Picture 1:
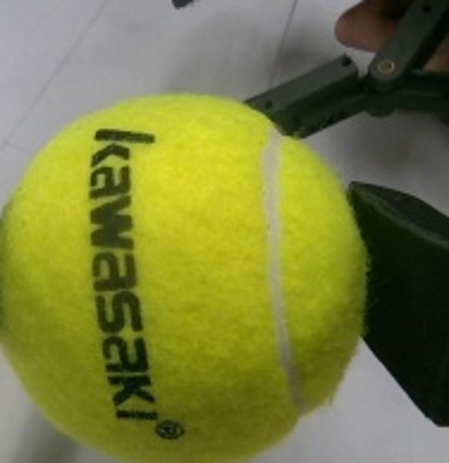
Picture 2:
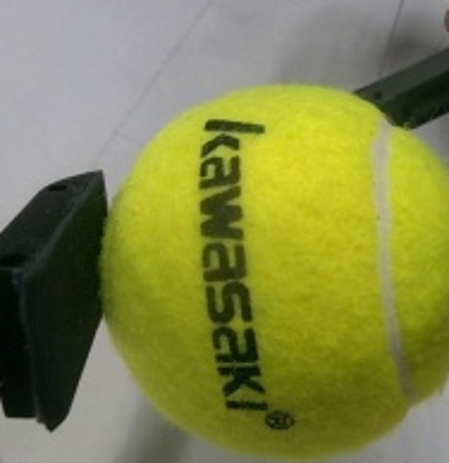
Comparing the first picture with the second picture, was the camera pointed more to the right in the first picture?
yes

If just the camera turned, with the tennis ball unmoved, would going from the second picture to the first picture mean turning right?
yes

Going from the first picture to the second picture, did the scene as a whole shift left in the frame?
no

